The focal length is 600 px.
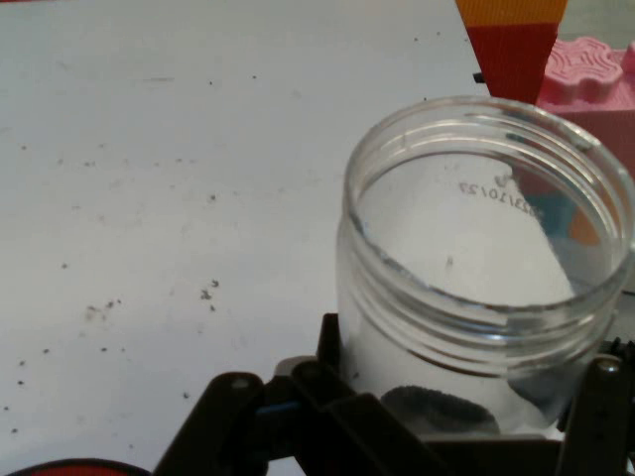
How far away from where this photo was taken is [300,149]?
0.49 m

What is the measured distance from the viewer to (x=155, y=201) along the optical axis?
45.8 cm

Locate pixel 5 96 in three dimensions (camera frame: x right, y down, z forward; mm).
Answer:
(-286, -129, 554)

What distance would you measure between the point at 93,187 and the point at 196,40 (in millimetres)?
217

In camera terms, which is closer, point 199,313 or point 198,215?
point 199,313

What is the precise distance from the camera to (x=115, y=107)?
21.20 inches

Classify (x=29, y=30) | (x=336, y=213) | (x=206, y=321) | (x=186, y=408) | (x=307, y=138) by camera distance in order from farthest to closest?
(x=29, y=30), (x=307, y=138), (x=336, y=213), (x=206, y=321), (x=186, y=408)

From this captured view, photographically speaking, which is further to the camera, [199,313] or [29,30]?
[29,30]

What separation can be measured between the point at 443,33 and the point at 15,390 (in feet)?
1.59

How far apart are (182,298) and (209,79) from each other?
0.25 meters

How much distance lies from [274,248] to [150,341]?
104 millimetres

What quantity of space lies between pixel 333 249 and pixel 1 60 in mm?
407

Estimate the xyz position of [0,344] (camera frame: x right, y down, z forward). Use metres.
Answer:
(-0.199, 0.067, 0.380)

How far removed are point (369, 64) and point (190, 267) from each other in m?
0.28

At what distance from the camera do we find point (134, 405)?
349 mm

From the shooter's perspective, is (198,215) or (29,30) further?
(29,30)

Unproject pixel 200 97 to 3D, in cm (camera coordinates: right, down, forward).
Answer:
(-10.6, -12.7, 54.3)

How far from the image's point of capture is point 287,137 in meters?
0.50

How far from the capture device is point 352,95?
1.762 ft

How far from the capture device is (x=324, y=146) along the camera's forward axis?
1.618ft

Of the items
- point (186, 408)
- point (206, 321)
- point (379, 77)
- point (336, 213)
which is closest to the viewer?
point (186, 408)

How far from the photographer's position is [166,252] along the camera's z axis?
1.394 feet

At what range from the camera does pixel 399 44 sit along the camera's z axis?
58.9cm
